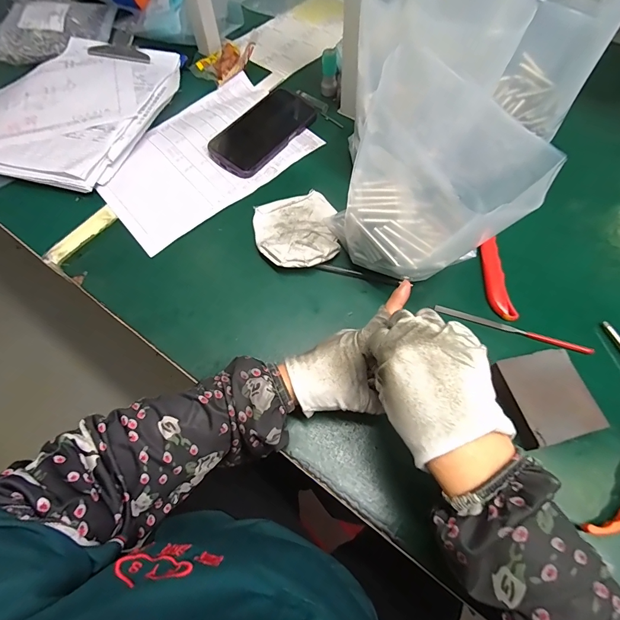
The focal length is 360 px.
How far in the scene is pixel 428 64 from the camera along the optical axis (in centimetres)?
26.5

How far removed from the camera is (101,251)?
453mm

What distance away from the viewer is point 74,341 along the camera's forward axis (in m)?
1.639

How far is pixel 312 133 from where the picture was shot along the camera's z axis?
1.746ft

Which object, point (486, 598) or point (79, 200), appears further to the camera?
point (79, 200)

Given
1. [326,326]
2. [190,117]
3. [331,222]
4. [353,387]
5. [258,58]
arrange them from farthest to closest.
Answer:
[258,58]
[190,117]
[331,222]
[326,326]
[353,387]

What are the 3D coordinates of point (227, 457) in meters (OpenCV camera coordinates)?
(-0.078, 0.140, 0.338)

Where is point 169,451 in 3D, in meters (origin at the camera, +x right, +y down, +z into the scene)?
(-0.112, 0.113, 0.284)

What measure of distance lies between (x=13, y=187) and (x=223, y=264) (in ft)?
1.136

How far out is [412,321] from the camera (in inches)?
10.37

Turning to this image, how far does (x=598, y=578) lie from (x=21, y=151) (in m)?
0.736

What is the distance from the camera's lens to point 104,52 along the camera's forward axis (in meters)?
0.631

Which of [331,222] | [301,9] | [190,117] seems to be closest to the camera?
[331,222]

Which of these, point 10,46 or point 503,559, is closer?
point 503,559

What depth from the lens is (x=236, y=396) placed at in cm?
29.9

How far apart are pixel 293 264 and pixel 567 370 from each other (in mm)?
293

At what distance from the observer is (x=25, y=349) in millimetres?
1543

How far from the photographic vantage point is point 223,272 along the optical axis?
1.427 feet

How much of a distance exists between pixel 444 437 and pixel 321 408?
0.404 feet

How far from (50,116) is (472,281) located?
66.0 centimetres

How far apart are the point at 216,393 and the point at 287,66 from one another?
581mm

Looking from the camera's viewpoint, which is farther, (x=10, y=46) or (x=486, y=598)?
(x=10, y=46)

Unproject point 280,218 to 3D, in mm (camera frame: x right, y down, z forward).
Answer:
(-38, -118, 459)
